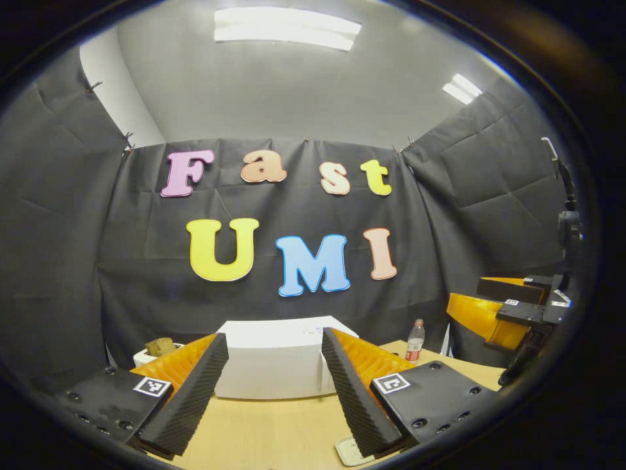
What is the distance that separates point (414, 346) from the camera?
2.013ft

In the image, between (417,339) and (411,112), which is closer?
(417,339)

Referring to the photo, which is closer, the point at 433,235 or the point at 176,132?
the point at 433,235

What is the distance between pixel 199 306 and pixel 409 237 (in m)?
1.21

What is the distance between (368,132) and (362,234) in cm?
204.0

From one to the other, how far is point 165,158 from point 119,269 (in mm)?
802

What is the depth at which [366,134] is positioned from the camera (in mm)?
2441

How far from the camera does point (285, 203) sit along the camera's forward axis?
1.05 meters

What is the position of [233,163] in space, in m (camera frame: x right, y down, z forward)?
(-0.448, -0.484, 1.096)

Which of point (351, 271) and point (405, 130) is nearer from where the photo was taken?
point (351, 271)

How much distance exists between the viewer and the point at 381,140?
2.50 m

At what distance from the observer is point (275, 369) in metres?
0.46

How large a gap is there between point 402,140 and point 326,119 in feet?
3.58

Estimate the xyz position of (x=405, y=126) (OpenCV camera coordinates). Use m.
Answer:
(1.307, -1.589, 2.212)

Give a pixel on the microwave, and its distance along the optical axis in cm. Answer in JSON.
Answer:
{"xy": [275, 359], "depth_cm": 46.4}

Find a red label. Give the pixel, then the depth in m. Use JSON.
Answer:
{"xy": [412, 355], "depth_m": 0.603}

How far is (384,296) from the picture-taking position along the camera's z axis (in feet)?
3.38

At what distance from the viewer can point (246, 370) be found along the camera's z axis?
0.44 meters

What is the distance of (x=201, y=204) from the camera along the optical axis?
947 millimetres
